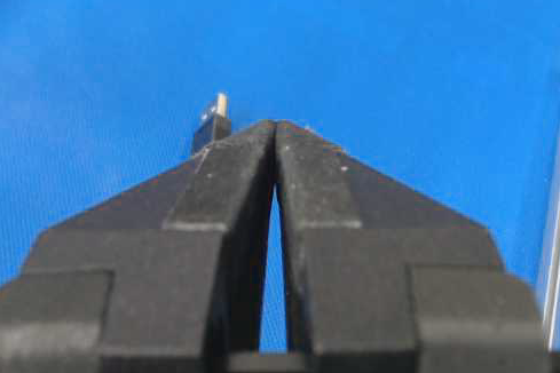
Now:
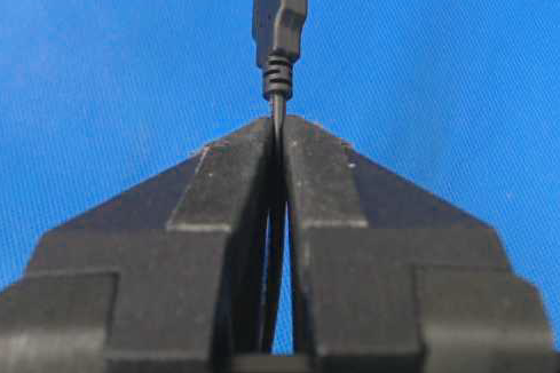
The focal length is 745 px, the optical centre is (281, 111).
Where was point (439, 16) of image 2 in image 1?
[375, 111]
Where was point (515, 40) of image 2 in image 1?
[439, 136]
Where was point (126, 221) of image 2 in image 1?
on the gripper
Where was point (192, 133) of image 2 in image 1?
hidden
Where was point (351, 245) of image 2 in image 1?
on the gripper
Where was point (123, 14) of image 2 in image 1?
[102, 80]
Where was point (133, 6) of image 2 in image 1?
[112, 75]
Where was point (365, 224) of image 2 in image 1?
on the gripper
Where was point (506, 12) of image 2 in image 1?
[432, 113]
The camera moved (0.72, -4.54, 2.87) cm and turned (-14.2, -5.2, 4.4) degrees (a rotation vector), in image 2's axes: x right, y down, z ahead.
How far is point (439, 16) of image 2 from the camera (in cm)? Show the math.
In image 1: (375, 111)
Lens distortion: small
Corrected for the turn = (375, 111) rotated by (14.2, 5.2, -4.4) degrees = (442, -89)
Parallax in y = -89 - 16 = -105 px
Pixels from centre = -89 - 111 = -200 px
Depth = (focal length · move down - pixels from centre · move ahead) / parallax = (745 · (-4.54) - (-200) · 2.87) / (-105) = (-3382.3 - (-574)) / (-105) = -2808.3 / (-105) = 26.7 cm
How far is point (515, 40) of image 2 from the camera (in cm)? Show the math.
In image 1: (439, 136)
Lens distortion: small
Corrected for the turn = (439, 136) rotated by (14.2, 5.2, -4.4) degrees = (511, -68)
Parallax in y = -68 - 40 = -108 px
Pixels from centre = -68 - 111 = -179 px
Depth = (focal length · move down - pixels from centre · move ahead) / parallax = (745 · (-4.54) - (-179) · 2.87) / (-108) = (-3382.3 - (-513.73)) / (-108) = -2868.57 / (-108) = 26.6 cm
